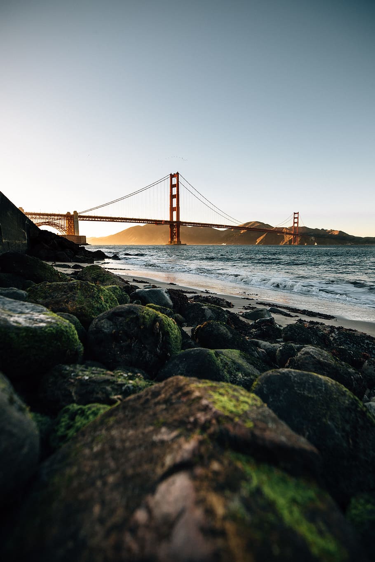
The dark gray rock at x=87, y=386 is at a depth of 1.84 m.
The estimated depth of the spot at pixel x=280, y=465 from the camera is 1.22 m.
Between the spot at pixel x=194, y=364 and the dark gray rock at x=87, y=386, the distance is 0.80 m.
The spot at pixel x=123, y=316 lies at roughly 2.56 m from the camera.
A straight line from the spot at pixel x=123, y=316 to the spot at pixel x=280, y=465 would be 1.66 m long.
When the spot at pixel x=194, y=364 and the spot at pixel x=278, y=451 are compared by distance to the camera, the closer is the spot at pixel x=278, y=451.
